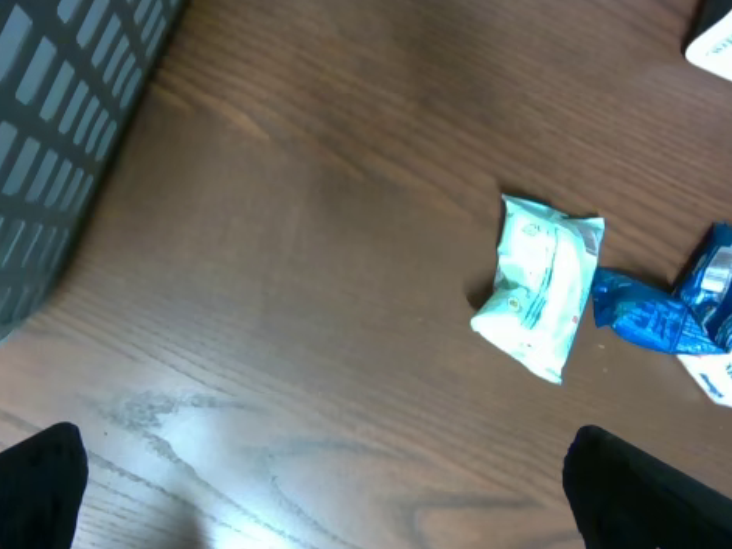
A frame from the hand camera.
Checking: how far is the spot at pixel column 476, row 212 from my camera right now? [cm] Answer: 38.7cm or so.
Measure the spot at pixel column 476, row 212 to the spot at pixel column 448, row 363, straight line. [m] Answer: Around 0.115m, point to point.
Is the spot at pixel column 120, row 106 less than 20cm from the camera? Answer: Nope
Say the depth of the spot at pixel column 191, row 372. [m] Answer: That's 0.350m.
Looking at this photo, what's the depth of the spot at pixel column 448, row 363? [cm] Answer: Estimated at 38.1cm.
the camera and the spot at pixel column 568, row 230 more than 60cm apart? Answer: Nope
